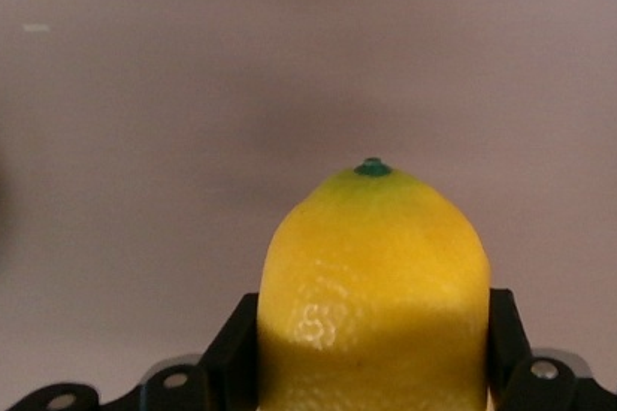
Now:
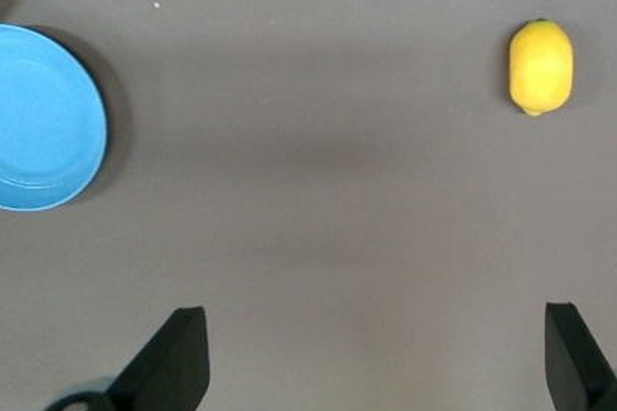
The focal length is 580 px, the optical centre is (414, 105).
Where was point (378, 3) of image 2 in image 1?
[413, 51]
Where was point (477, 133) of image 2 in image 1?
[557, 262]
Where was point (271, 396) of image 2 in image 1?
out of view
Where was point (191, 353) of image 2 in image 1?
on the gripper
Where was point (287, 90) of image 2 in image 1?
[255, 178]
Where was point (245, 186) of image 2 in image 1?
[188, 310]
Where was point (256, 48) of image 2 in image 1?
[204, 110]
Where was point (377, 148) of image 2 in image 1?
hidden
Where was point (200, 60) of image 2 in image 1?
[114, 122]
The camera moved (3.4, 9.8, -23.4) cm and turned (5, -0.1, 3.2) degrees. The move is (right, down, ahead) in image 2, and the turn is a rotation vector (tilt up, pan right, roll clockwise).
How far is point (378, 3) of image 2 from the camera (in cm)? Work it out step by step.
Match in image 1: (413, 51)
Lens distortion: small
Corrected for the turn = (413, 51) rotated by (-5, 0.1, -3.2) degrees = (412, 102)
Shift in y = 102 − 3 = 99 px
Pixels from centre = 102 − 105 = -3 px
Depth = (focal length × move down − pixels from centre × move ahead) ÷ shift = (580 × 9.8 − (-3) × (-23.4)) ÷ 99 = (5684 − 70.2) ÷ 99 = 5613.8 ÷ 99 = 56.7 cm
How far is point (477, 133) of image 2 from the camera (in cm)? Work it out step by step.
Match in image 1: (557, 262)
Lens distortion: small
Corrected for the turn = (557, 262) rotated by (-5, 0.1, -3.2) degrees = (572, 309)
Shift in y = 309 − 133 = 176 px
Pixels from centre = 309 − 105 = 204 px
Depth = (focal length × move down − pixels from centre × move ahead) ÷ shift = (580 × 9.8 − 204 × (-23.4)) ÷ 176 = (5684 − (-4773.6)) ÷ 176 = 10457.6 ÷ 176 = 59.4 cm
